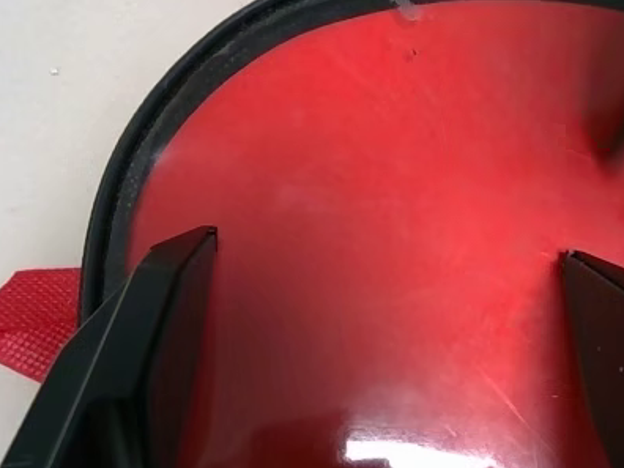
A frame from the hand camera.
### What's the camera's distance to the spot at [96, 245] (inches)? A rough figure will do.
About 5 inches

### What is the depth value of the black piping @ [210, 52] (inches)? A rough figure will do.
About 6 inches

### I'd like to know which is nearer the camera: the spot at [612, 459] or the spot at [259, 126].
The spot at [612, 459]

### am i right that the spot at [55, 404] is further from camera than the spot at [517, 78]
No

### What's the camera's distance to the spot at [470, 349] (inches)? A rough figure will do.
About 5 inches

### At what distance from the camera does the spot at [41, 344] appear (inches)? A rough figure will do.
About 5 inches

